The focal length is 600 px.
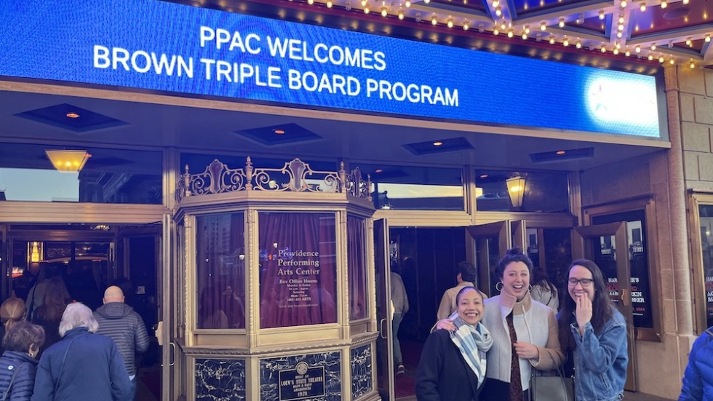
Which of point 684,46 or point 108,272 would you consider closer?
point 684,46

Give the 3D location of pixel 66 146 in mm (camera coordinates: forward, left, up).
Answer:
(5832, 2822, 524)

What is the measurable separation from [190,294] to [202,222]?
26.5 inches

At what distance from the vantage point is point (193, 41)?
466 centimetres

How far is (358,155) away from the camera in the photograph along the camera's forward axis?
22.4ft

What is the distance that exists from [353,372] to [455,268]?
19.0 ft

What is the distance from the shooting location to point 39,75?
13.6 ft

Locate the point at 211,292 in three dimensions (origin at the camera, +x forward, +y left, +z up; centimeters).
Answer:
(551, 133, -84)

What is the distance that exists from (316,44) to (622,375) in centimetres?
350

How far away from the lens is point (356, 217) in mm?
5973

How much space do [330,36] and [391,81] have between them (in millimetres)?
668

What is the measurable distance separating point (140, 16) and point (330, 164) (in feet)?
9.63

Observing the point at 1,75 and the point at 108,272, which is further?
the point at 108,272

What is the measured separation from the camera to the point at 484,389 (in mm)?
2986

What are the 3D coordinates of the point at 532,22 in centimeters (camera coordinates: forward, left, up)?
(581, -171, 173)

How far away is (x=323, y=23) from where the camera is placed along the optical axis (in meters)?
5.20

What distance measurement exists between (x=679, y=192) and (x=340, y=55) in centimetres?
433

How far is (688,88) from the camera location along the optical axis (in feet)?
23.0

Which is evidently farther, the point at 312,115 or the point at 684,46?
the point at 684,46

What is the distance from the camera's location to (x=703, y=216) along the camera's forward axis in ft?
23.0

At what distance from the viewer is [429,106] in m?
5.53

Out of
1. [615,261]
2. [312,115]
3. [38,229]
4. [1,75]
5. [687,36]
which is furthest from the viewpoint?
[38,229]

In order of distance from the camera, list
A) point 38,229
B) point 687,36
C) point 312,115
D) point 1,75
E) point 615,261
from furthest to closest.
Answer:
point 38,229, point 615,261, point 687,36, point 312,115, point 1,75
